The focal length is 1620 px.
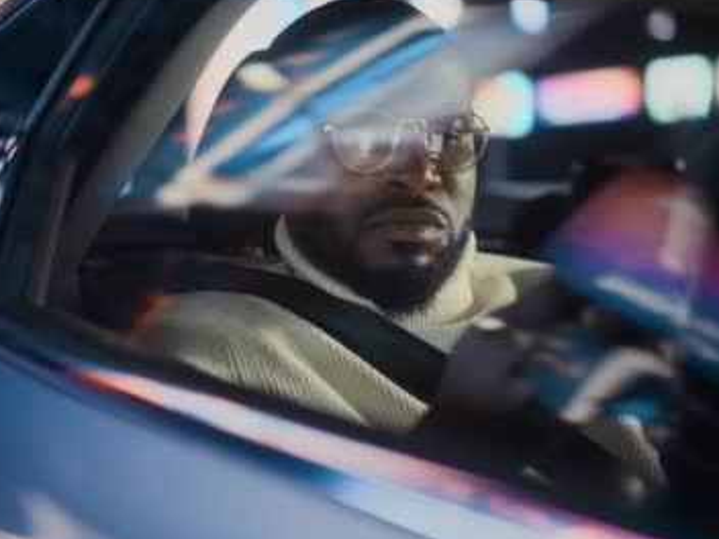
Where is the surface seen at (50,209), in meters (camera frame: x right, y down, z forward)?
(-0.43, -0.08, 2.25)

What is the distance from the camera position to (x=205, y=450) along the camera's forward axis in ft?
5.08

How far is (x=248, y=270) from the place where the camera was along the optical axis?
236 cm

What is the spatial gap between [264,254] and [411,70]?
19.8 inches

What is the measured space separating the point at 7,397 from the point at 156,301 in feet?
1.26

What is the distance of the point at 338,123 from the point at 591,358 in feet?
2.92

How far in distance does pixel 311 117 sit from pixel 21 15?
1.50 feet

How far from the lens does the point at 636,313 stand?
1523mm

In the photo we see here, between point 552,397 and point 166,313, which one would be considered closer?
point 552,397

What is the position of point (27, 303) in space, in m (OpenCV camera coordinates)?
(-0.44, 0.04, 2.14)

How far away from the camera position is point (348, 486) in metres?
1.36

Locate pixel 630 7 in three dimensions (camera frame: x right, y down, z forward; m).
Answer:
(0.48, -0.47, 2.90)

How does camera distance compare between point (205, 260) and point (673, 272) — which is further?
point (205, 260)

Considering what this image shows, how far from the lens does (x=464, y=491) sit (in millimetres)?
1277

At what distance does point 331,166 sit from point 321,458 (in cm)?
106

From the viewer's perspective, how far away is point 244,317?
83.8 inches

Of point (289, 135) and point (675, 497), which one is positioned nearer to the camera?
point (675, 497)

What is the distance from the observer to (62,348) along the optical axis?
1902 mm

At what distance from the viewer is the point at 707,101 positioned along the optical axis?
1.77 m

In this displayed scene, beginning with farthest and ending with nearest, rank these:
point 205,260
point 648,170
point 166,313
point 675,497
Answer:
point 205,260 > point 166,313 > point 648,170 > point 675,497

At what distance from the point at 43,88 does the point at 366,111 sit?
461 mm

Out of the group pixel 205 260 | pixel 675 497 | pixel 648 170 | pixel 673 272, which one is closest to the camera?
pixel 675 497

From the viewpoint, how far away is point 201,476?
153 centimetres
